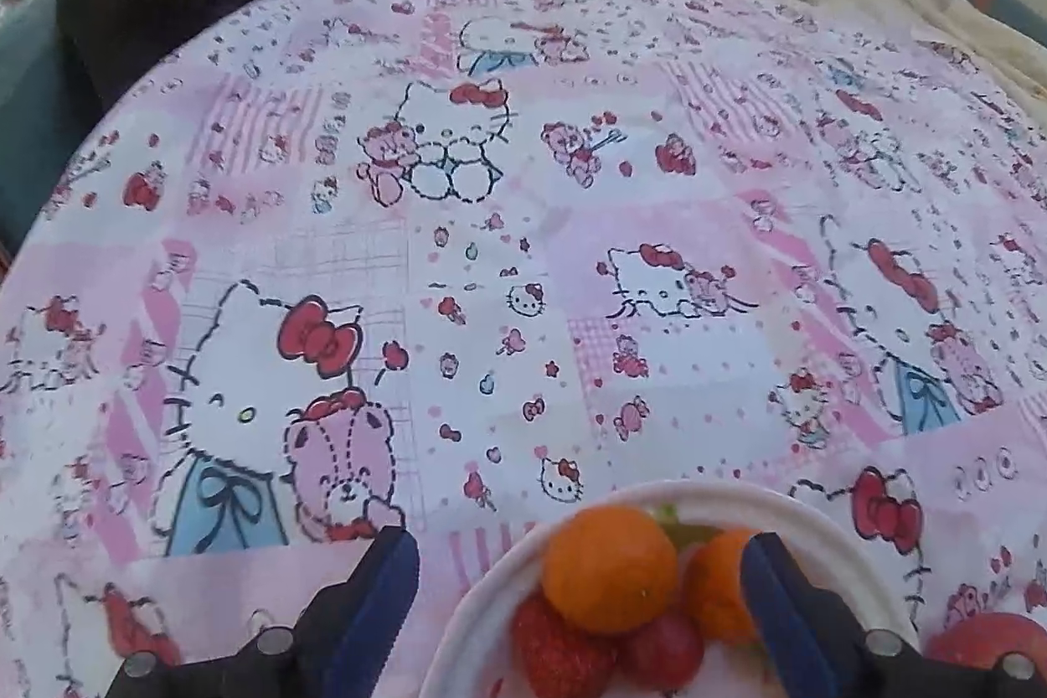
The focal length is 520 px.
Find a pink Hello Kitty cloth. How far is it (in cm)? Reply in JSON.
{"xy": [451, 264], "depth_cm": 23.2}
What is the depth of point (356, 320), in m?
0.210
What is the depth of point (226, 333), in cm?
19.8
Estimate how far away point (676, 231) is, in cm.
26.2
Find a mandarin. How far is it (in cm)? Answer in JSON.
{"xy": [609, 566], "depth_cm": 15.2}
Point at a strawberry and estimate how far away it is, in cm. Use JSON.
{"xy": [567, 664], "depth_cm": 15.4}
